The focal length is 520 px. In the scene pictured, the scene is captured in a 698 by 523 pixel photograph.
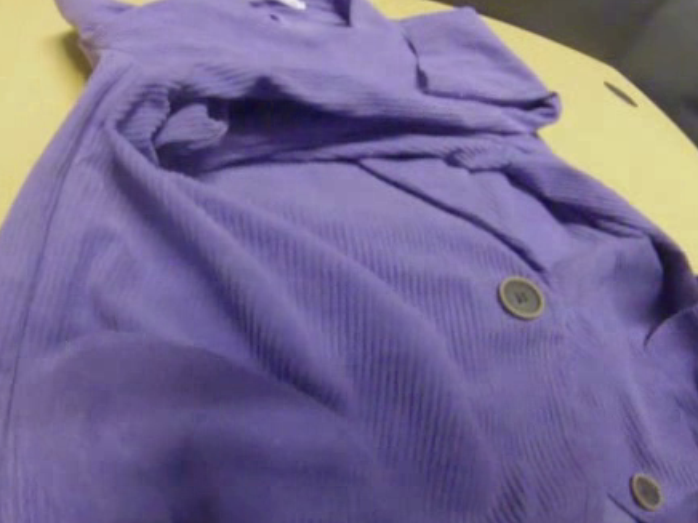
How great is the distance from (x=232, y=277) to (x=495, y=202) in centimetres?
17.3

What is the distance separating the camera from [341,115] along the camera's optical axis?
0.272 metres

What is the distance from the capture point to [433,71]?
354 millimetres

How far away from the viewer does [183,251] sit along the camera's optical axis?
0.197 m

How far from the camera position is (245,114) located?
259mm

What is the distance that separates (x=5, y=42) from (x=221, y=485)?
0.417 metres

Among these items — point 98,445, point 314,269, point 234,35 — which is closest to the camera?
point 98,445

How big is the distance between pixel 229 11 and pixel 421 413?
0.303 m

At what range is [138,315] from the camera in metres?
0.174

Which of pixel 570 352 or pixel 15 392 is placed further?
pixel 570 352

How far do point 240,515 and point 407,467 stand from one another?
2.62 inches

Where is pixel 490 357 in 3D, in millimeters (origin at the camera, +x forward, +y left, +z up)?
(222, -65, -44)

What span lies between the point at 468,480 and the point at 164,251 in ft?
0.514

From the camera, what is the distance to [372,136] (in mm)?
287

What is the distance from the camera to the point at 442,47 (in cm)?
39.0

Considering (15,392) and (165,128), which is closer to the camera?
(15,392)

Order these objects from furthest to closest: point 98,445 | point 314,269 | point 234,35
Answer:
point 234,35
point 314,269
point 98,445

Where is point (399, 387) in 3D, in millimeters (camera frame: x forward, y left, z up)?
(191, -21, -53)

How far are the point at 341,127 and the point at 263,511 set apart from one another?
223 millimetres

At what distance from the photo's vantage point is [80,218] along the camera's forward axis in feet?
0.609

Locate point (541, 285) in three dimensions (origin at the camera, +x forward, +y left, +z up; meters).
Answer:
(0.263, -0.105, -0.008)

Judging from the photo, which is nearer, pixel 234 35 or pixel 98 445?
pixel 98 445

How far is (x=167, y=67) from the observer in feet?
0.773
